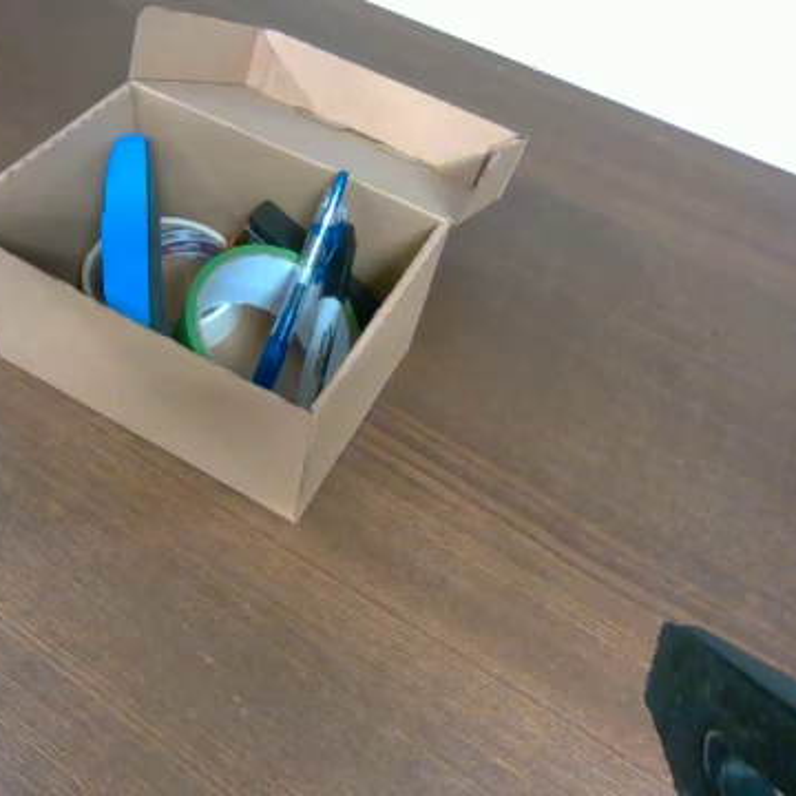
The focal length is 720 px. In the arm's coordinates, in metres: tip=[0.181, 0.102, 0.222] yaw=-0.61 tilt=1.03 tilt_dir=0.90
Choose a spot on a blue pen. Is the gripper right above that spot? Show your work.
Blue pen: at (304, 295)
Where the gripper would land: below the image
Error right in the image ≈ 0.010 m
Error up in the image ≈ 0.218 m
Image right, in the arm's axes = (cos(yaw), sin(yaw)) = (cos(-0.61), sin(-0.61)) = (0.820, -0.573)
Image up, in the arm's axes = (-sin(yaw), cos(yaw)) = (0.573, 0.820)
Move = error right · image right + error up · image up = 0.010 · (0.820, -0.573) + 0.218 · (0.573, 0.820) = (0.133, 0.173) m
Goal = tip + move = (0.181, 0.102) + (0.133, 0.173) = (0.314, 0.275) m
Distance to move = √(0.133² + 0.173²) = 0.218 m
Lined up (within 0.02 m)? 0.218 ≥ 0.02, so no
